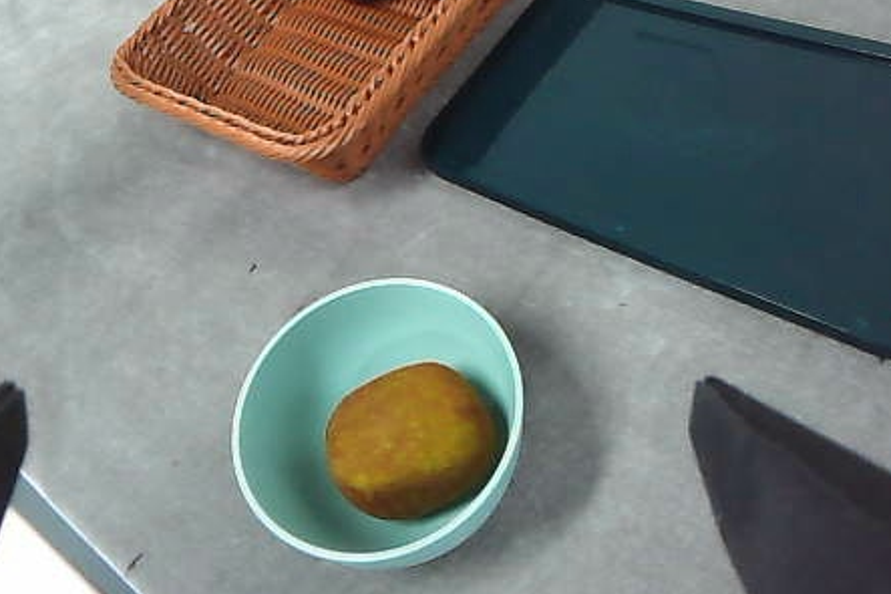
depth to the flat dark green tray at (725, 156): 44.5 cm
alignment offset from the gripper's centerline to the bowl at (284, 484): Left 3.1 cm; down 18.1 cm
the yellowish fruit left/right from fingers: Right 2.1 cm
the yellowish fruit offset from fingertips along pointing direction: 19.3 cm
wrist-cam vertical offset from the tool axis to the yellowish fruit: Down 15.0 cm
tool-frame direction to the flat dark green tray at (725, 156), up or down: Down
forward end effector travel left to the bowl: 20.7 cm
